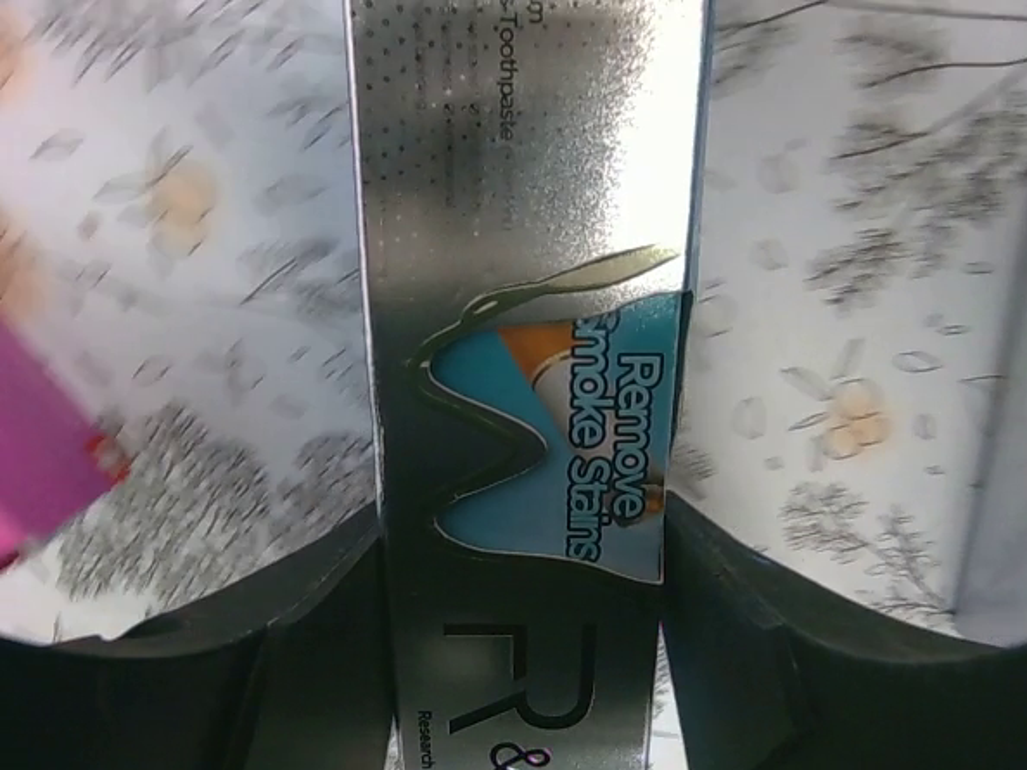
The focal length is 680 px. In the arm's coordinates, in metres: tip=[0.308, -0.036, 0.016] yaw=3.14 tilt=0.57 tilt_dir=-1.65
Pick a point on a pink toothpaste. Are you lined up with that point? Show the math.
Pink toothpaste: at (59, 462)
Going straight down, the gripper lands at: (533, 503)
Gap right in the picture: about -0.094 m
Gap up in the picture: about 0.015 m
Picture right, in the arm's axes = (cos(yaw), sin(yaw)) = (cos(3.14), sin(3.14)) = (-1.000, 0.002)
Picture up, in the arm's axes = (-sin(yaw), cos(yaw)) = (-0.002, -1.000)
Move = gap right * picture right + gap up * picture up = -0.094 * (-1.000, 0.002) + 0.015 * (-0.002, -1.000) = (0.094, -0.015) m
Goal = tip + move = (0.308, -0.036) + (0.094, -0.015) = (0.402, -0.051) m
Length of the move = sqrt(0.094^2 + (-0.015)^2) = 0.095 m
Lined up (within 0.02 m)? 0.095 >= 0.02, so no
